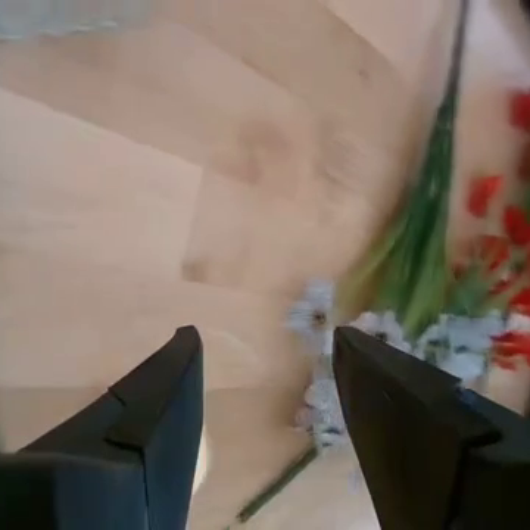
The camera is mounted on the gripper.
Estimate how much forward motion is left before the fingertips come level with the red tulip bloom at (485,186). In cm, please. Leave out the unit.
27.0

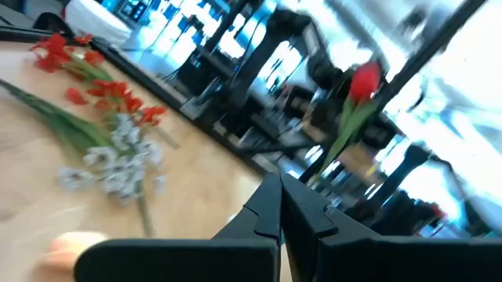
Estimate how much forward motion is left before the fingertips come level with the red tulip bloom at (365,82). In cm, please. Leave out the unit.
33.4

